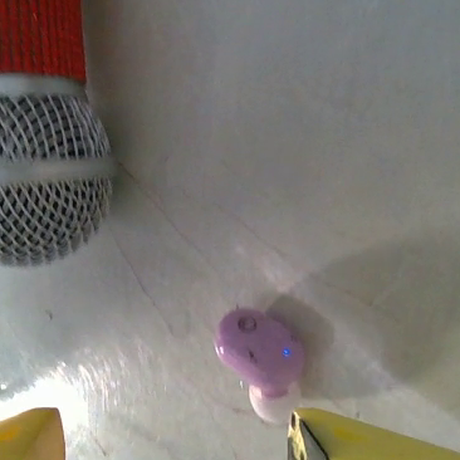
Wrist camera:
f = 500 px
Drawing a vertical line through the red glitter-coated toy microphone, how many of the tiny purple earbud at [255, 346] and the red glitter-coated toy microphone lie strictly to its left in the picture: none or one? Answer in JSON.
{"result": "none"}
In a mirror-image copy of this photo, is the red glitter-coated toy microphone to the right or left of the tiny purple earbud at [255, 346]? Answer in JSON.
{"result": "right"}
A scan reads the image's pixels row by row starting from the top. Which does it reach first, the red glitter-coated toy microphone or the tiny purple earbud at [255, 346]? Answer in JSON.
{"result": "the red glitter-coated toy microphone"}
